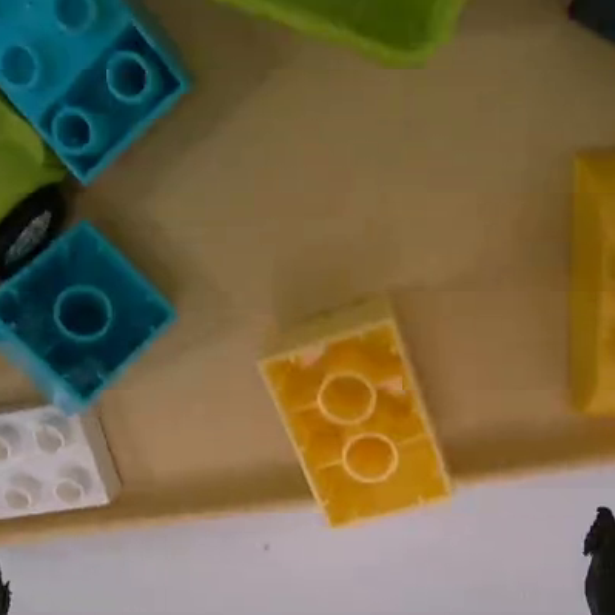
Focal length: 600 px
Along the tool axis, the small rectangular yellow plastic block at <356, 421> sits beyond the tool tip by 2 inches.
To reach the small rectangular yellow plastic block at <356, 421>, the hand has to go right.
